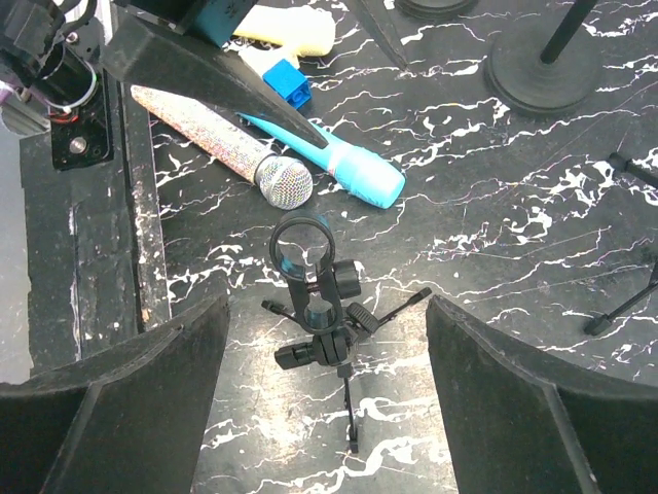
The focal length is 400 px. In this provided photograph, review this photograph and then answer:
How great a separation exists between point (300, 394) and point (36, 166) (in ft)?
1.321

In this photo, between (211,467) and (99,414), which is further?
(211,467)

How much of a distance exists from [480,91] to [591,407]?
443mm

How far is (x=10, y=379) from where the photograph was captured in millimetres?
412

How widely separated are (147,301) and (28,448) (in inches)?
15.77

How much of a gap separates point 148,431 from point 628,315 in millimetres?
425

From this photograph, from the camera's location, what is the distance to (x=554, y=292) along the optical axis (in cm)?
37.9

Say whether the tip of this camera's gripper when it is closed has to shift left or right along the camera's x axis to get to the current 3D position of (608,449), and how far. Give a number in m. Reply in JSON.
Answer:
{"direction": "right", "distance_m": 0.040}

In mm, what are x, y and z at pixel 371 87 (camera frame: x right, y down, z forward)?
(47, -181, 446)

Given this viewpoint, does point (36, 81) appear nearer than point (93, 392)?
No

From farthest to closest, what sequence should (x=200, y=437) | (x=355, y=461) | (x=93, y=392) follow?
(x=355, y=461)
(x=200, y=437)
(x=93, y=392)

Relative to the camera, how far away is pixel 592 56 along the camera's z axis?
0.412m

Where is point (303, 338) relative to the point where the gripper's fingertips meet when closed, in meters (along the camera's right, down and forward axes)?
(-0.024, 0.065, 0.246)

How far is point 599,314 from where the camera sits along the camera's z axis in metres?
0.372

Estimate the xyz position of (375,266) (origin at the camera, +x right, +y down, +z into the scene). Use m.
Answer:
(0.046, 0.015, 0.402)

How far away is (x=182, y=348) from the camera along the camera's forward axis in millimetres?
103

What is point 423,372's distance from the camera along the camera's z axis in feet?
1.233

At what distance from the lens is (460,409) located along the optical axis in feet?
0.357

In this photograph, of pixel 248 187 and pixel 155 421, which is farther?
pixel 248 187

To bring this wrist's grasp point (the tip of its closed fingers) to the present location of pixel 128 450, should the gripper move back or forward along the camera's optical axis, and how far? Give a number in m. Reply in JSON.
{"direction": "back", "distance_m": 0.074}

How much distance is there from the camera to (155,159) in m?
0.453

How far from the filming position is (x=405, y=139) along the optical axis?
428 mm

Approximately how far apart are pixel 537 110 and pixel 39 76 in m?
0.515

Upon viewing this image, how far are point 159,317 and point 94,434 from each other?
0.382 metres

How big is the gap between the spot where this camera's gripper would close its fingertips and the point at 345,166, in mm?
258

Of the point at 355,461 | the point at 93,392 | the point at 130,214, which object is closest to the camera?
the point at 93,392

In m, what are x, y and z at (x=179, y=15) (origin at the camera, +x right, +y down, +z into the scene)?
(-0.067, -0.105, 0.178)
